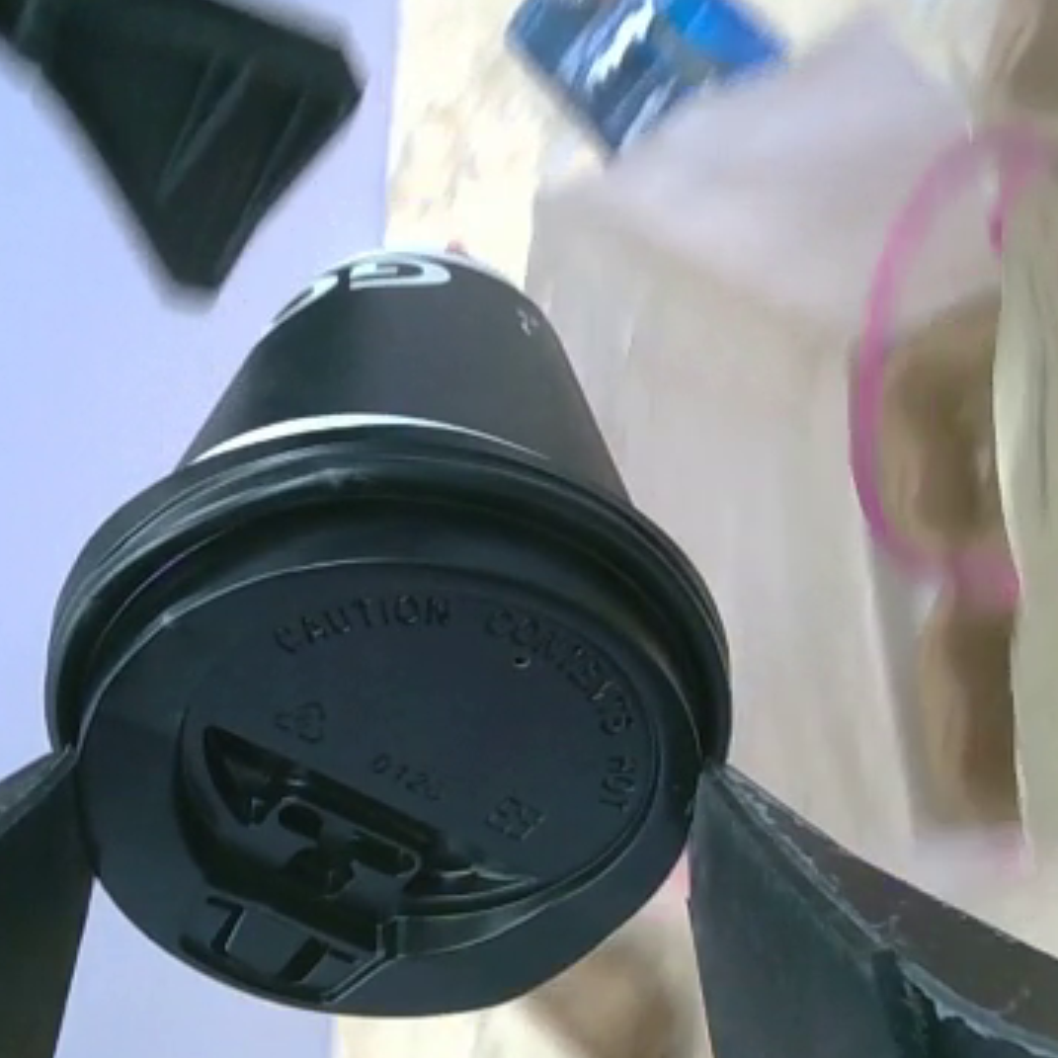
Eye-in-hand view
[INFO] the black lid @ (389, 686)/the pink bag handle farther from lens: The pink bag handle
[INFO] gripper opening for the black lid @ (389, 686): 7.9 cm
